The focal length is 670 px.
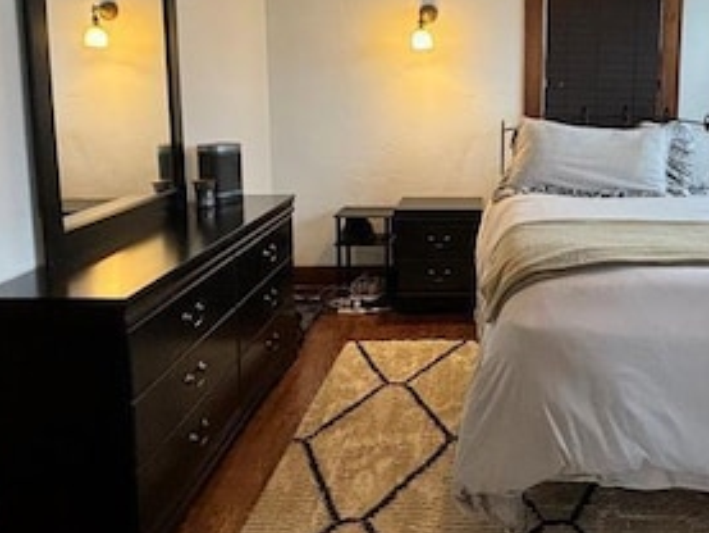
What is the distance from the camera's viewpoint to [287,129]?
4.04 metres

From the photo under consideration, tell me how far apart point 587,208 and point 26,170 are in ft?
6.54

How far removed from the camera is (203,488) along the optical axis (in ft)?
7.91

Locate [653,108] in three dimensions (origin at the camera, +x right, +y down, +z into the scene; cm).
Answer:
(174, -91, 355)

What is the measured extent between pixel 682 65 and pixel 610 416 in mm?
2597

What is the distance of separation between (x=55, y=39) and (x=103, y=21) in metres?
0.30

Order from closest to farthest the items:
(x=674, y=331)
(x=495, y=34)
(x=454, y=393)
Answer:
1. (x=674, y=331)
2. (x=454, y=393)
3. (x=495, y=34)

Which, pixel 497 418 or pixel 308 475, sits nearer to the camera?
pixel 497 418

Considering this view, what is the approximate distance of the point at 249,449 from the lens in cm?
262

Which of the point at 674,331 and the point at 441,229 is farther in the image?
the point at 441,229

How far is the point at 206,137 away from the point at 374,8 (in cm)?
124

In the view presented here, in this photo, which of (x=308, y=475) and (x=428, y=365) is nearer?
(x=308, y=475)

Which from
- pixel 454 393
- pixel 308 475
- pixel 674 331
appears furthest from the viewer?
pixel 454 393

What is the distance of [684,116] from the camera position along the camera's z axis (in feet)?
11.6

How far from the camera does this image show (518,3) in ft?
11.6

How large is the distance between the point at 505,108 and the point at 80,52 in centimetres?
227

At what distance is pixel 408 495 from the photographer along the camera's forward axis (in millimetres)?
2237

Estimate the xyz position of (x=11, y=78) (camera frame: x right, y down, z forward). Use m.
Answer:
(-0.90, -0.54, 2.01)

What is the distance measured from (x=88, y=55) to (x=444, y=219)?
189cm

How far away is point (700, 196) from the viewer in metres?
3.00

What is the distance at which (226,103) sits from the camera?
347cm

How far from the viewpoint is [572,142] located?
3.11 meters

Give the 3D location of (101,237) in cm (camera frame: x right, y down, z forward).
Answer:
(-79, -12, 243)
